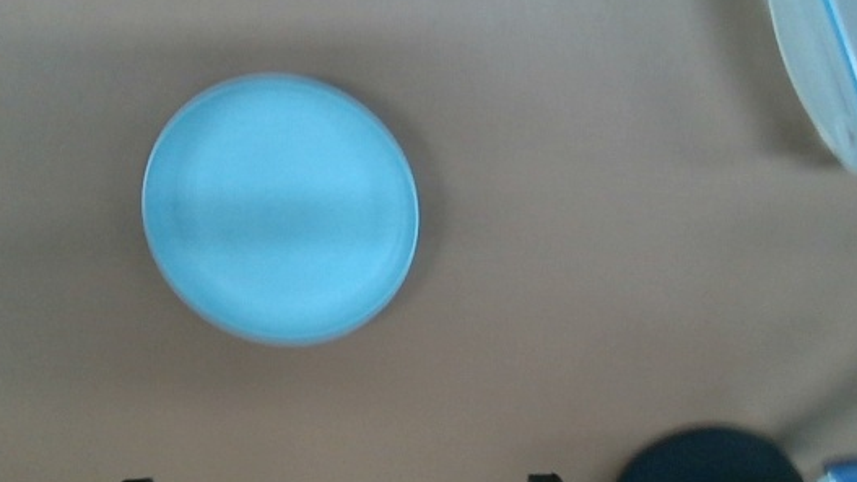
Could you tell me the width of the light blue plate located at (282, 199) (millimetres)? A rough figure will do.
199 millimeters
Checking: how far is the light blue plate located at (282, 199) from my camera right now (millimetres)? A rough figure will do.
471 millimeters
